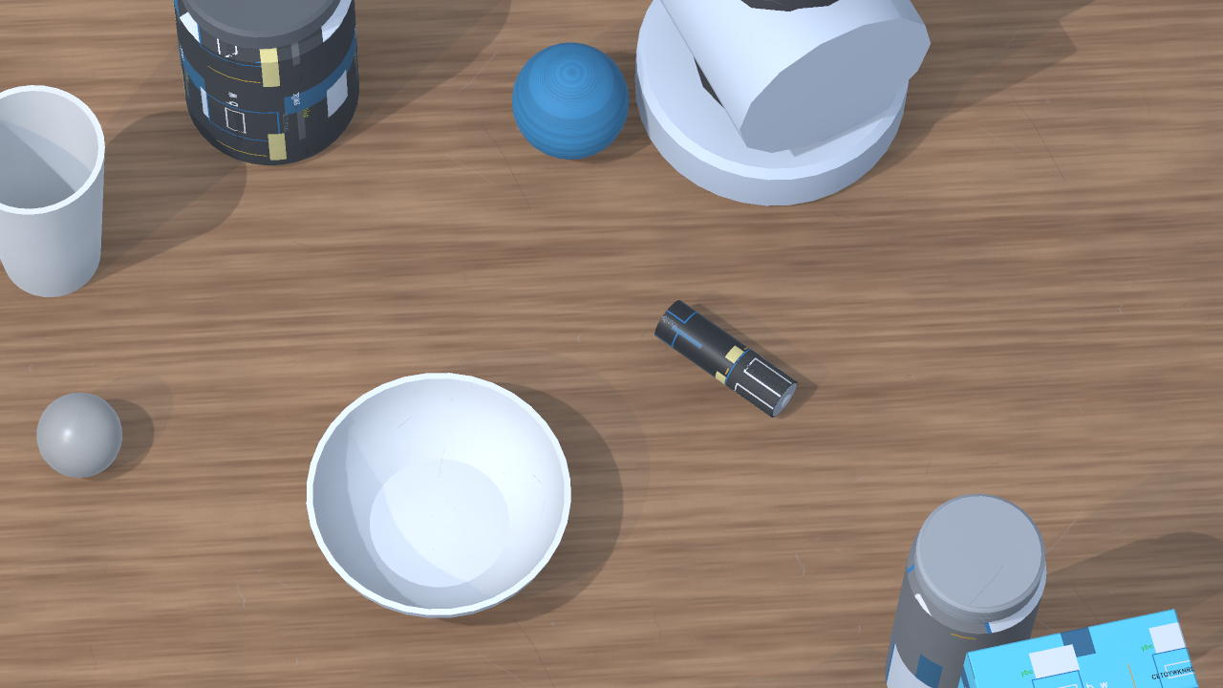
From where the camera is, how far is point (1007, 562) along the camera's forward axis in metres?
1.965

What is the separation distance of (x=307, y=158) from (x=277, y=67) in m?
0.097

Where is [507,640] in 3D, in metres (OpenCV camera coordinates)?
(-0.048, 0.138, 2.106)

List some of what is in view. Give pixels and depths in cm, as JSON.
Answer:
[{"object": "ball", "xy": [570, 100], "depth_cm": 216.9}, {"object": "cup", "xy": [47, 174], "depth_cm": 216.4}]

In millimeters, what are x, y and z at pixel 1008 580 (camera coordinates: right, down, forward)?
(172, 102, 1962)

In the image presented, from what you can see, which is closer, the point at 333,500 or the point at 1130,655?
the point at 1130,655

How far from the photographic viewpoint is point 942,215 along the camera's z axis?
2.207 meters

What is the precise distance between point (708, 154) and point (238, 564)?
0.985ft

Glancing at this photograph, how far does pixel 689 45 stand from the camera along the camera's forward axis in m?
2.144

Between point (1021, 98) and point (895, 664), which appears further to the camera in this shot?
point (1021, 98)

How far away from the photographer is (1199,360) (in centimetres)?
217.6

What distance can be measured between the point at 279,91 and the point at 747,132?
0.221m

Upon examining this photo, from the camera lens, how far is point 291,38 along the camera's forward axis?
210.4 centimetres

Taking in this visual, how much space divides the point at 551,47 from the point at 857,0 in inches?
6.71

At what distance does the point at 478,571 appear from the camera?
6.941 ft

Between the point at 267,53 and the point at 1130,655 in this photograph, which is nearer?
the point at 1130,655

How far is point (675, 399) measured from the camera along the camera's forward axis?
7.089 ft

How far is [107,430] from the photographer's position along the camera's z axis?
2.110 metres
